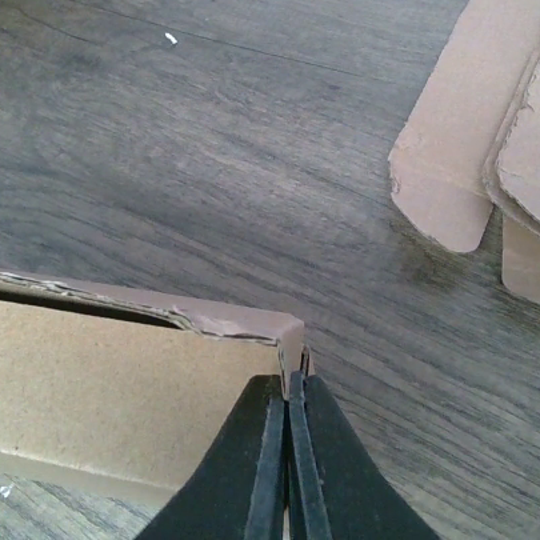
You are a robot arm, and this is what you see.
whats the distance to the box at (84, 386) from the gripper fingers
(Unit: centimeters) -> 4.0 centimeters.
